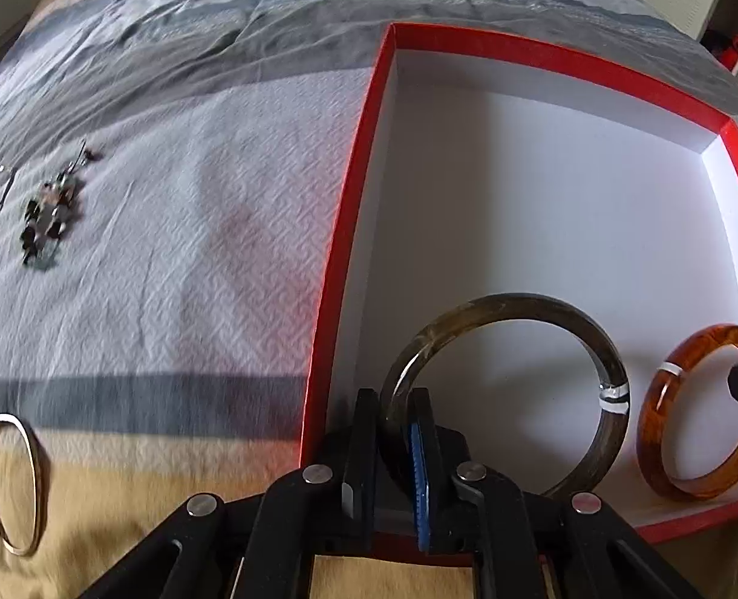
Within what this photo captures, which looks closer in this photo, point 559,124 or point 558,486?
point 558,486

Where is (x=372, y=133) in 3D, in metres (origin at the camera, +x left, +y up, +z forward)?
(-0.001, 0.066, 0.140)

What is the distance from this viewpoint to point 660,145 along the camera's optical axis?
0.525 feet

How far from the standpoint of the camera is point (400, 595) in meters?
0.089

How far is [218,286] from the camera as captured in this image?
13.8cm

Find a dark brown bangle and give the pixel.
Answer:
[610, 371]

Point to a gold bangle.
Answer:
(11, 486)

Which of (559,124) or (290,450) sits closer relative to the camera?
(290,450)

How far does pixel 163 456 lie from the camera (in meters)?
0.109

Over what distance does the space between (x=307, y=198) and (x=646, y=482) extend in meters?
0.181

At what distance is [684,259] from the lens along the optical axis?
135mm

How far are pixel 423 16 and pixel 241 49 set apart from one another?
0.153m

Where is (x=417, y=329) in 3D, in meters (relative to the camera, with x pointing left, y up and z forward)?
(-0.017, -0.010, 0.128)

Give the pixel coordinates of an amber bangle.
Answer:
(660, 417)

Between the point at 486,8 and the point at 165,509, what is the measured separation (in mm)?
431

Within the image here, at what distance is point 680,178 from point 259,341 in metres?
0.239

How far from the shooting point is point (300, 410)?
0.118 metres

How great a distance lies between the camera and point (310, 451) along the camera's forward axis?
0.090m

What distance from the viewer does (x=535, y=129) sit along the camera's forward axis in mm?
164

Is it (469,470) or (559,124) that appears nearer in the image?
(469,470)
